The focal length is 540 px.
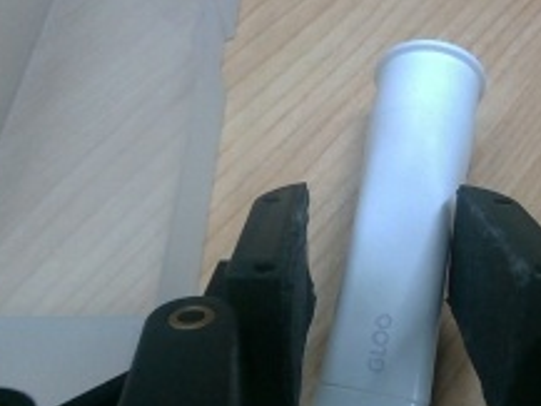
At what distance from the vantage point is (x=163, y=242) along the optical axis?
140 mm

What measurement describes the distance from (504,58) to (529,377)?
0.342 ft

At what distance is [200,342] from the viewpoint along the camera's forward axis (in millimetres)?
66

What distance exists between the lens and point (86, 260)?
5.61 inches

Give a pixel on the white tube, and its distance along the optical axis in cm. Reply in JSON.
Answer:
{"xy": [402, 277], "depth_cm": 10.0}

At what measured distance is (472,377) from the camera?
0.350 feet

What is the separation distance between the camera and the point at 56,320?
0.14m

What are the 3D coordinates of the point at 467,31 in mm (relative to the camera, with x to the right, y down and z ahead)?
(58, -50, 153)

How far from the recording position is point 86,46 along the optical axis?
0.18 metres

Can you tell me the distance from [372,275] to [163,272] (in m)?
0.06

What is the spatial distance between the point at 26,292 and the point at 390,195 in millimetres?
94

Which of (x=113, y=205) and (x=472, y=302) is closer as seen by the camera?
(x=472, y=302)

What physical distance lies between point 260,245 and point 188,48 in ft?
0.36

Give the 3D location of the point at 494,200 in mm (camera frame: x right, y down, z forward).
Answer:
(37, 0, 86)

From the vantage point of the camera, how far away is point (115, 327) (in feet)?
0.43

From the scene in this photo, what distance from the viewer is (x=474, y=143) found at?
134 mm

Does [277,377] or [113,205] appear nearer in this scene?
[277,377]

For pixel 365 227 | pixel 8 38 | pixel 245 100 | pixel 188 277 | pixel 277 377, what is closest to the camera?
pixel 277 377
